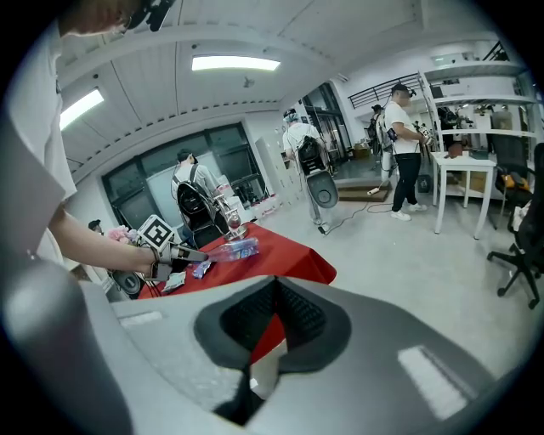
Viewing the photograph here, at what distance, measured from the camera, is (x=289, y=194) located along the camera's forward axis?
303.5 centimetres

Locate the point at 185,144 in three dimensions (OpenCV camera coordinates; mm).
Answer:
(-2036, -1573, 2390)

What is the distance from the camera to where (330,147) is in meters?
4.70

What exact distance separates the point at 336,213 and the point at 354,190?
848 millimetres

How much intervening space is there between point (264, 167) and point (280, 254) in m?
2.92

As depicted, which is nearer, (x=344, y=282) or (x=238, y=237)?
(x=238, y=237)

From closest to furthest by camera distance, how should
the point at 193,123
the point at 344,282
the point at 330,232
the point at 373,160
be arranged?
the point at 344,282 → the point at 330,232 → the point at 193,123 → the point at 373,160

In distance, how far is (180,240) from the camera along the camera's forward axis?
2.12m

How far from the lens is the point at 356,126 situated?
17.472ft

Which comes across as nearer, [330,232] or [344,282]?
[344,282]

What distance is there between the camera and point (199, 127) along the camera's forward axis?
2.32 meters

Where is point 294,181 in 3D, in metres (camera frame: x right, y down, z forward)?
(0.484, -0.788, 3.072)

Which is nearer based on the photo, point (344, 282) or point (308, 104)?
point (344, 282)

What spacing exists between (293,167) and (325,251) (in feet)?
7.38

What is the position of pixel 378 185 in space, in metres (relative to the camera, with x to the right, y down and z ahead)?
(2.008, -0.539, 2.062)

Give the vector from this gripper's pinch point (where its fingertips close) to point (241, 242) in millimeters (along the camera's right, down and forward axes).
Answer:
(-114, 54, 350)

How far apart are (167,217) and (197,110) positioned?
239.1 centimetres

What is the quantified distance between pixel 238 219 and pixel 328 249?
128.6cm

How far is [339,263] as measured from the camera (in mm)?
1189

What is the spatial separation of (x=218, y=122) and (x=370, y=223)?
11.743 feet

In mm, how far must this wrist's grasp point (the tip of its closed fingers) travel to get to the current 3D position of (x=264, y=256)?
361

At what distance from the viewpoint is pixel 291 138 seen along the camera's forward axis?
137.1cm

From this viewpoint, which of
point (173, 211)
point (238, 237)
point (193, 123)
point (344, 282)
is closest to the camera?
point (238, 237)

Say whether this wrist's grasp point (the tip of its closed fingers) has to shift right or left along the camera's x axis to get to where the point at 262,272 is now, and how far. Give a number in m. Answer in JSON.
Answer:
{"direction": "left", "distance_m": 0.032}

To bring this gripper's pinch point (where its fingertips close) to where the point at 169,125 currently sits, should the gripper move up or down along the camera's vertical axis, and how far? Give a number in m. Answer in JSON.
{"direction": "up", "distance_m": 1.799}

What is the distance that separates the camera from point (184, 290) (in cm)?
40.0

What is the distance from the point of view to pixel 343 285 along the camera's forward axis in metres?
0.96
